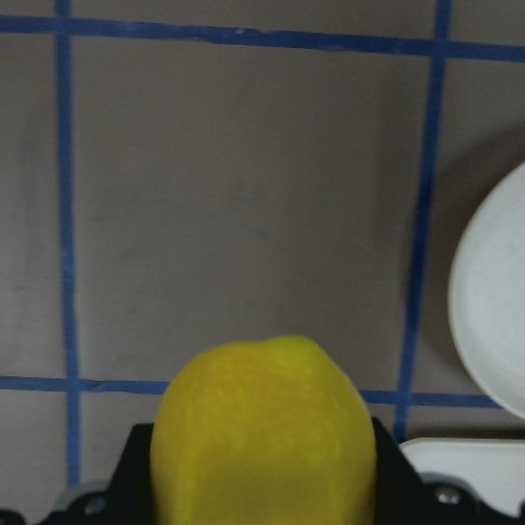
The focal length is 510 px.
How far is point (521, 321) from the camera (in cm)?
35.3
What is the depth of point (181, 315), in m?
0.353
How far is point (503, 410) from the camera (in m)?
0.372
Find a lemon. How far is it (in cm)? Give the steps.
Location: (264, 438)
Endpoints: (154, 430), (372, 430)
Apparent size = 372 - 154 = 218 px
True size ≈ 5.8 cm
Distance = focal length × true size / apparent size = 510 × 5.8 / 218 = 13.6 cm
